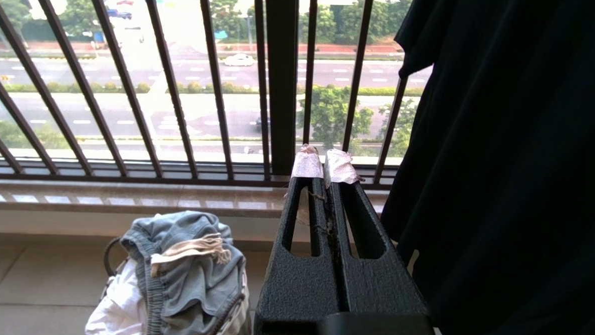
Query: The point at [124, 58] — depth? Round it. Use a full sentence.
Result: In camera coordinates, the point at [124, 58] has a depth of 40 inches.
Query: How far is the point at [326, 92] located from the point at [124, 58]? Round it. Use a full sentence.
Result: The distance from the point at [326, 92] to the point at [124, 58] is 26 inches.
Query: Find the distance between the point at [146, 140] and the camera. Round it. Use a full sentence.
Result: Relative to the camera, the point at [146, 140] sits at a depth of 48 inches.
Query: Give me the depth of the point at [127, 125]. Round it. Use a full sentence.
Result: The point at [127, 125] appears at a camera distance of 48 inches.
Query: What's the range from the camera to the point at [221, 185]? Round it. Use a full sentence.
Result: Relative to the camera, the point at [221, 185] sits at a depth of 52 inches.
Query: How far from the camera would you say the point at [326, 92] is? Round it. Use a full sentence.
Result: The distance from the camera to the point at [326, 92] is 42 inches.
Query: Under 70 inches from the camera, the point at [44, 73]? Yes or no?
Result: yes
